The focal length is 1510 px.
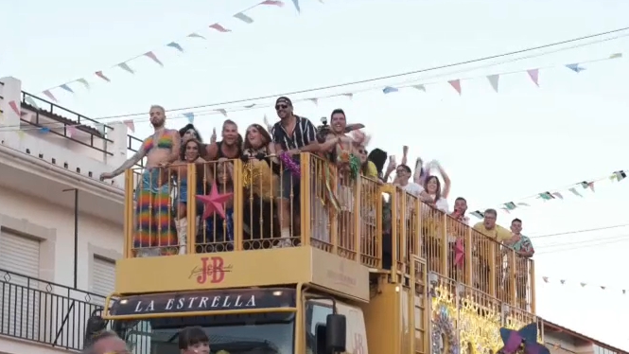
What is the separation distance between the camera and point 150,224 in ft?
49.2

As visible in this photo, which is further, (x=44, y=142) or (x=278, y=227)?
(x=44, y=142)

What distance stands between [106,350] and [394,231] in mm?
8938

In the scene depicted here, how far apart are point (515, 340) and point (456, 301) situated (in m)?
0.76

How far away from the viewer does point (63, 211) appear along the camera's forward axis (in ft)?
81.6

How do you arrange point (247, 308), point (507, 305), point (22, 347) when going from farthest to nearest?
1. point (22, 347)
2. point (507, 305)
3. point (247, 308)

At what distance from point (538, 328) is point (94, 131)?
9.37 metres

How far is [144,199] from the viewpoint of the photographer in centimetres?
1518

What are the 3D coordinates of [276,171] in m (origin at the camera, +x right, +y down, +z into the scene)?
(-0.37, -0.05, 14.62)

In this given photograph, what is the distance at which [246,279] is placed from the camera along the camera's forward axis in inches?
543

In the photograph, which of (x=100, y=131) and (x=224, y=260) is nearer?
(x=224, y=260)

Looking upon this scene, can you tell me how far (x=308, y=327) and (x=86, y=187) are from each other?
11.7 meters

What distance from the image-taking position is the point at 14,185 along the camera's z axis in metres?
23.6

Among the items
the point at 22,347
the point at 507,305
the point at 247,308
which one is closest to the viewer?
the point at 247,308

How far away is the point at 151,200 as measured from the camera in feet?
49.6

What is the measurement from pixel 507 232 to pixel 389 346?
5294 mm

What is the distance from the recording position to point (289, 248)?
13.8 metres

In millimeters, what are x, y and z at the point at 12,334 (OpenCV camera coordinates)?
(-4456, 2326, 22253)

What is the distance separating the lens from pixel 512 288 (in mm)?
18578

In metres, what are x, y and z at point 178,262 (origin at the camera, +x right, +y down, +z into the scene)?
(-1.28, 0.81, 14.22)

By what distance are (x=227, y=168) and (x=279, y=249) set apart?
1305 millimetres

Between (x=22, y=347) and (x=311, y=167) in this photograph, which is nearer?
(x=311, y=167)

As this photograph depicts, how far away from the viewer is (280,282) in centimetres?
1364
